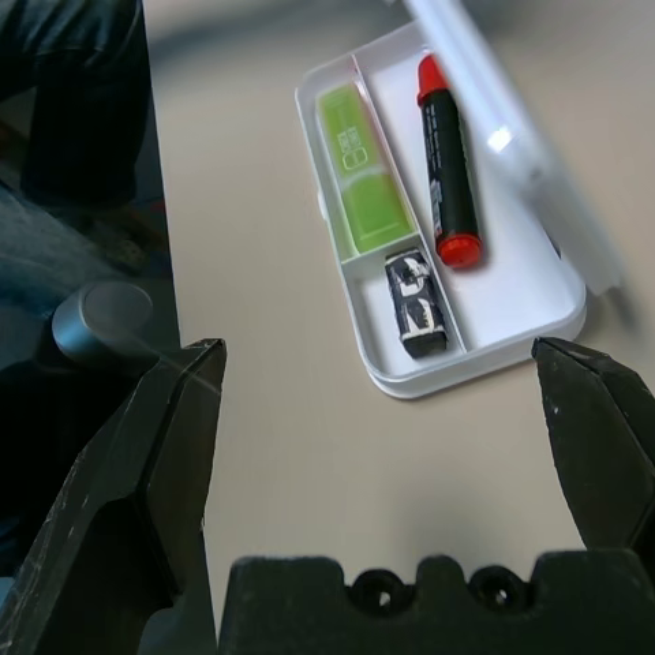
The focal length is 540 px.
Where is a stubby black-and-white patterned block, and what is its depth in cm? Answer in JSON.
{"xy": [416, 303], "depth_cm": 21.1}
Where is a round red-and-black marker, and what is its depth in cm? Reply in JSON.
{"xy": [448, 165], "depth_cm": 23.4}
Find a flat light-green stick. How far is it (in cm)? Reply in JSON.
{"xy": [355, 150], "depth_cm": 26.5}
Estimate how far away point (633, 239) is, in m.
0.200
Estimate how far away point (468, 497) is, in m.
0.180
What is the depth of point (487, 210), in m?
0.231
